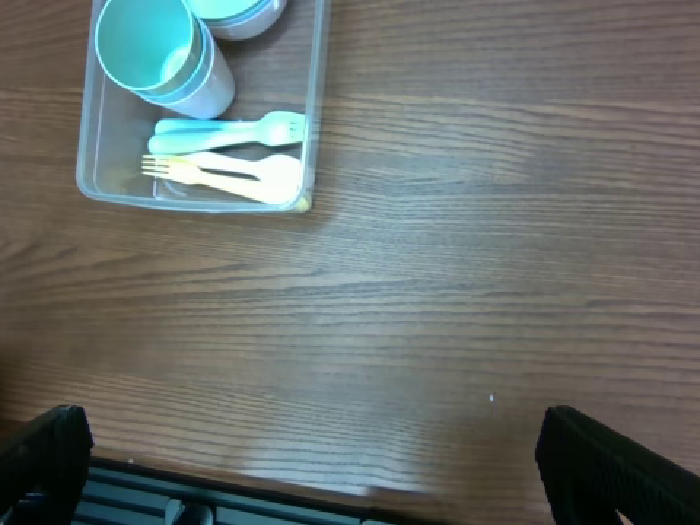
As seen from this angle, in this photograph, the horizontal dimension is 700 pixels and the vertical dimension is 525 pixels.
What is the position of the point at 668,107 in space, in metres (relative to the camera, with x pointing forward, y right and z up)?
(0.408, 0.259, 0.127)

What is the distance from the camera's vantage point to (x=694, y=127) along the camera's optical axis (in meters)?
0.405

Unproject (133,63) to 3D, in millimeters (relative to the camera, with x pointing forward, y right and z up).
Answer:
(349, -167, 154)

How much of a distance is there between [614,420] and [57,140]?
0.577 meters

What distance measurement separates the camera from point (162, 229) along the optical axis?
446mm

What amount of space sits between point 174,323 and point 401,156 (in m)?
0.263

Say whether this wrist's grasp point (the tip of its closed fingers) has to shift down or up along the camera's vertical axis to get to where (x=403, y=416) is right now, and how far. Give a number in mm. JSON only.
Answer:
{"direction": "down", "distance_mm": 99}

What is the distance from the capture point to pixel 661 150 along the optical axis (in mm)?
407

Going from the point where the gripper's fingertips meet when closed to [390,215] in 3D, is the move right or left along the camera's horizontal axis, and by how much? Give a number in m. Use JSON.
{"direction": "right", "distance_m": 0.044}

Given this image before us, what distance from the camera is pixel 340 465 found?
42.0 centimetres

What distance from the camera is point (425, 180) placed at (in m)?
0.424

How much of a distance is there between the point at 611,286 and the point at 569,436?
1.192 feet

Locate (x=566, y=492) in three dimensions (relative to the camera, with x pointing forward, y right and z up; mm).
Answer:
(88, 39, -41)

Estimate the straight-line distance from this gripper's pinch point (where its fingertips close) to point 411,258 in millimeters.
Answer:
336

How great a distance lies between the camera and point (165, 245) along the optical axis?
17.53 inches

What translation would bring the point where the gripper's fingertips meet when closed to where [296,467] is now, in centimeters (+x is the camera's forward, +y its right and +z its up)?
(32.9, -4.0, -15.0)

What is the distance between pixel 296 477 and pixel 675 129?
43.5 centimetres

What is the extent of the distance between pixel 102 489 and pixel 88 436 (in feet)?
1.397

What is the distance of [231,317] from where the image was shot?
436 millimetres

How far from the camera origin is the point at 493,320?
0.414 meters

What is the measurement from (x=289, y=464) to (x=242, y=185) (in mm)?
255

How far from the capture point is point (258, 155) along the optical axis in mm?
439
